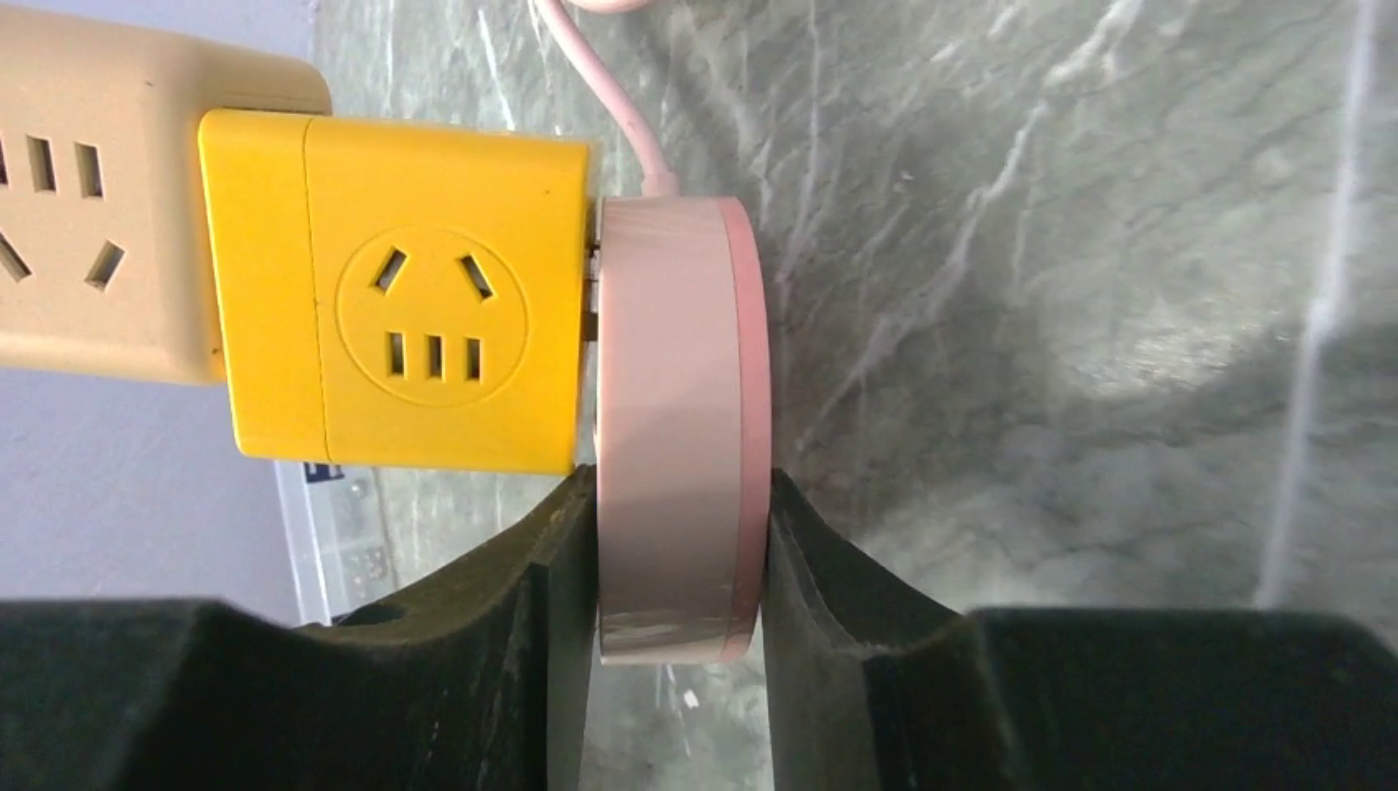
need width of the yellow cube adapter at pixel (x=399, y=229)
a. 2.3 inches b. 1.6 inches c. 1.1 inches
a
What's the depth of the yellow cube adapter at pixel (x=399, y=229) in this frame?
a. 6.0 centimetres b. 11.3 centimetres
b
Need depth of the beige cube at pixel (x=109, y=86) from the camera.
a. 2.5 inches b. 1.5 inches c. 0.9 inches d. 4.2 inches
d
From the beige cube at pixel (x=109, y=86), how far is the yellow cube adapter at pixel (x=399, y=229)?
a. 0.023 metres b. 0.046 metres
b
